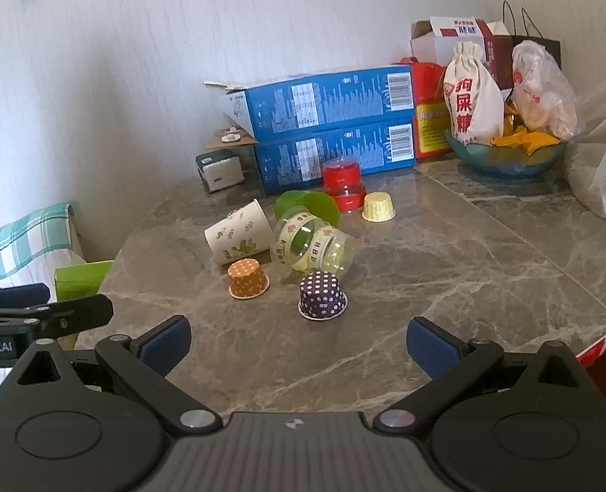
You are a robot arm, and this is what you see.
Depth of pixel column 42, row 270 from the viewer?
about 74.7 centimeters
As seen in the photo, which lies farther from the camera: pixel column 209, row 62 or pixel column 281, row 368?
pixel column 209, row 62
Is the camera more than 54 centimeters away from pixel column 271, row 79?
yes
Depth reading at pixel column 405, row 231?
about 45.0 centimeters
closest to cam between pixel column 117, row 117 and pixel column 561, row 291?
pixel column 561, row 291
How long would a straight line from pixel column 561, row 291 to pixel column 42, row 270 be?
about 110.5 centimeters
